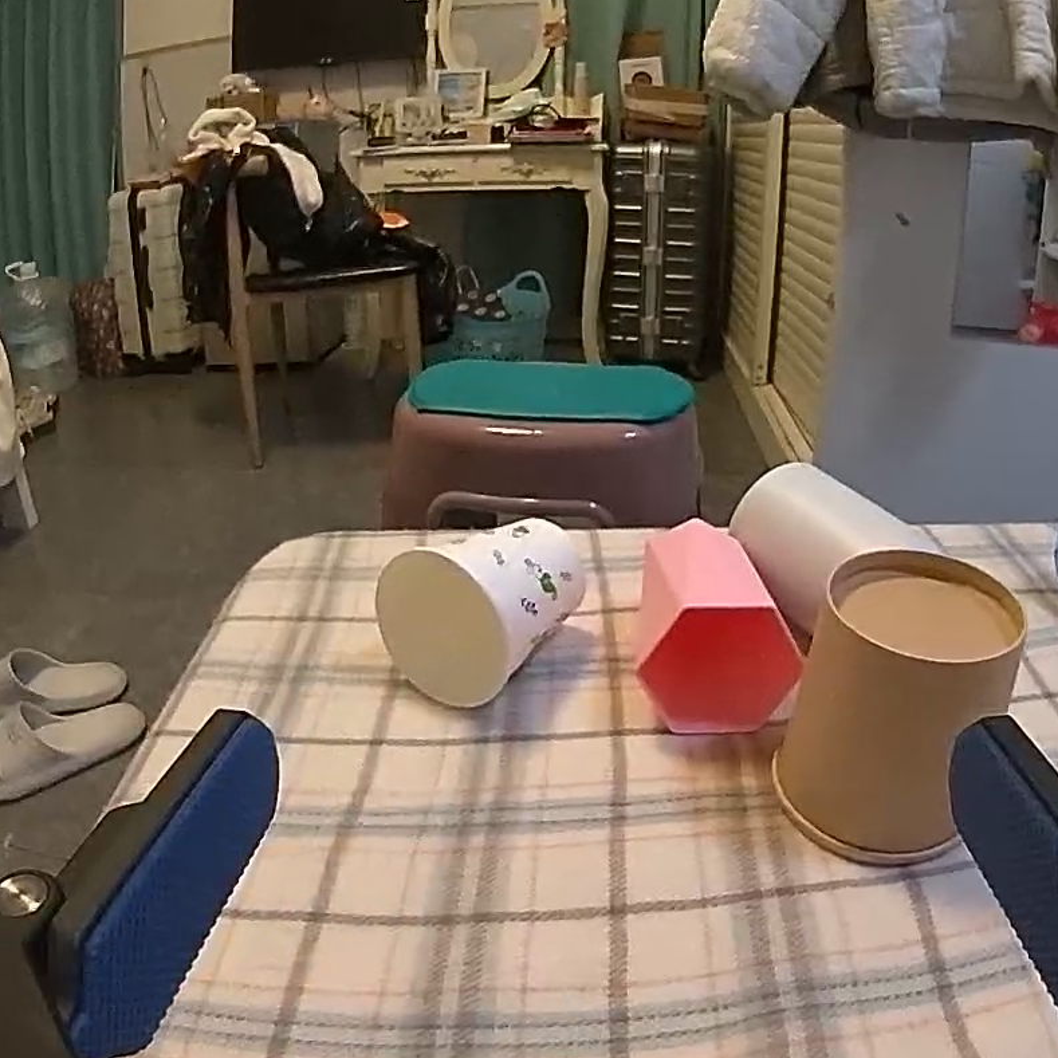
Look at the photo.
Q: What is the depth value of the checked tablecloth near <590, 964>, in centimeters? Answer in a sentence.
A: Seen from the camera, the checked tablecloth near <590, 964> lies at a depth of 22.7 centimeters.
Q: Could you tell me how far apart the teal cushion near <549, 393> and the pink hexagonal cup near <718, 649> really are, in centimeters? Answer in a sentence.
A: From the teal cushion near <549, 393> to the pink hexagonal cup near <718, 649> it is 59.0 centimeters.
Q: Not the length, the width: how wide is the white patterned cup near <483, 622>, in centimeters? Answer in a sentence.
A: The true width of the white patterned cup near <483, 622> is 6.2 centimeters.
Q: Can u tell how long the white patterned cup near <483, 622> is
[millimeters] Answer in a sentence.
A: The true length of the white patterned cup near <483, 622>, not its pixel size, is 98 millimeters.
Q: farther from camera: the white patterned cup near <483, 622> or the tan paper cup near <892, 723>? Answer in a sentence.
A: Of the white patterned cup near <483, 622> and the tan paper cup near <892, 723>, the camera is farther from the white patterned cup.
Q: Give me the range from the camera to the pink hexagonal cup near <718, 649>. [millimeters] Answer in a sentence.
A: Relative to the camera, the pink hexagonal cup near <718, 649> sits at a depth of 317 millimeters.
